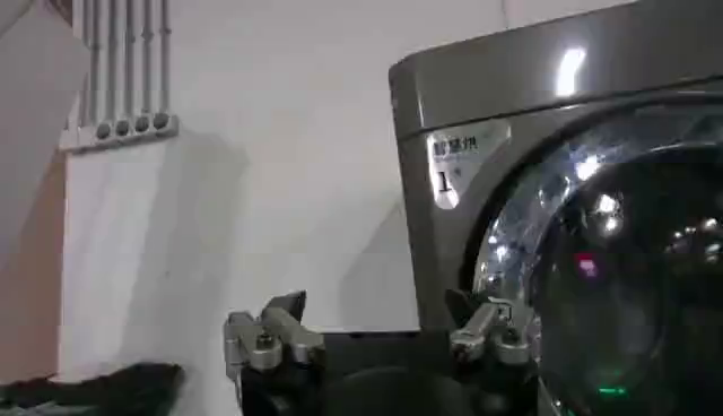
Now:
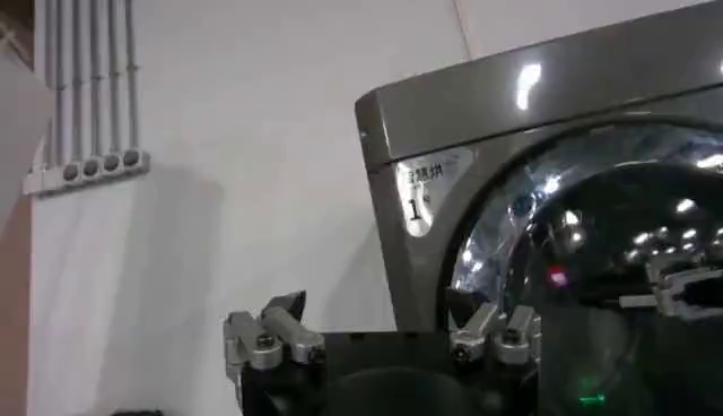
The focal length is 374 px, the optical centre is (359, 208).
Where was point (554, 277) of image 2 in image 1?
[582, 265]
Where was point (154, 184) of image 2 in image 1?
[182, 148]
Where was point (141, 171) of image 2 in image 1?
[170, 134]
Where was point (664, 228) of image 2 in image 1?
[712, 221]
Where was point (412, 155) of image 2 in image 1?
[446, 125]
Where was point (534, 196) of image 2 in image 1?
[570, 177]
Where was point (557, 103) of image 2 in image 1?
[605, 78]
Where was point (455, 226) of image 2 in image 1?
[485, 202]
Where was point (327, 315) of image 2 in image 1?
[346, 291]
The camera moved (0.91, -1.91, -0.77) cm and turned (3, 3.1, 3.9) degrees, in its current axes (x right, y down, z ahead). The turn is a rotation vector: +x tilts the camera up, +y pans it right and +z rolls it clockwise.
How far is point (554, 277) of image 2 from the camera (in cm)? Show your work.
In image 1: (582, 265)
Lens distortion: small
Corrected for the turn = (582, 265) rotated by (-3, -3.1, -3.9) degrees = (561, 269)
Parallax in y = 269 - 277 = -8 px, too small to triangulate
Depth by eye: about 52.5 cm
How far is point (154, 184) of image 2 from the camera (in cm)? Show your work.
In image 1: (182, 148)
Lens distortion: small
Corrected for the turn = (182, 148) rotated by (-3, -3.1, -3.9) degrees = (155, 180)
Parallax in y = 180 - 184 = -4 px, too small to triangulate
Depth by eye: about 153.6 cm
